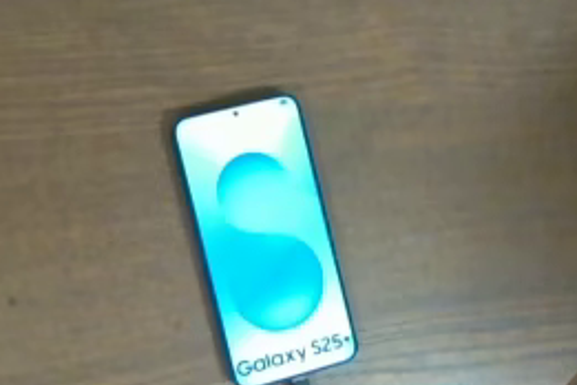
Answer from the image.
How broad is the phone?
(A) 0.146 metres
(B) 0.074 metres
B
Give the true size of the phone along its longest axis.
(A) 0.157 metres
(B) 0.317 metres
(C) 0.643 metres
A
